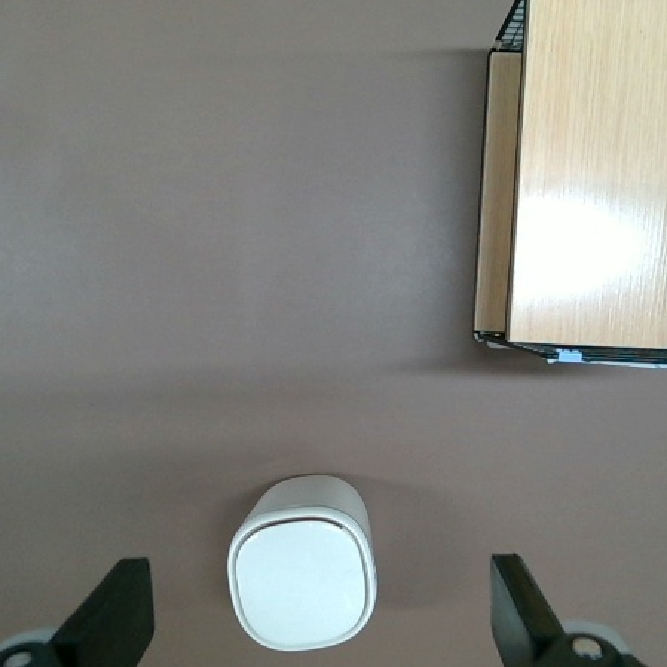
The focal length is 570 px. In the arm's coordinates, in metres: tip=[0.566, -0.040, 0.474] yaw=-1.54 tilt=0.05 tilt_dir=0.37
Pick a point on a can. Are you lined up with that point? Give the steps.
Can: at (303, 562)
Where the gripper would land: (364, 367)
Gap right in the image ≈ -0.056 m
Gap up in the image ≈ -0.162 m
Image right, in the arm's axes = (cos(yaw), sin(yaw)) = (cos(-1.54), sin(-1.54)) = (0.031, -1.000)
Image up, in the arm's axes = (-sin(yaw), cos(yaw)) = (1.000, 0.031)
Move = gap right × image right + gap up × image up = -0.056 × (0.031, -1.000) + (-0.162) × (1.000, 0.031) = (-0.164, 0.051) m
Target = tip + move = (0.566, -0.040) + (-0.164, 0.051) = (0.402, 0.011) m
Distance to move = √((-0.164)² + 0.051²) = 0.172 m
Lined up (within 0.02 m)? 0.172 ≥ 0.02, so no
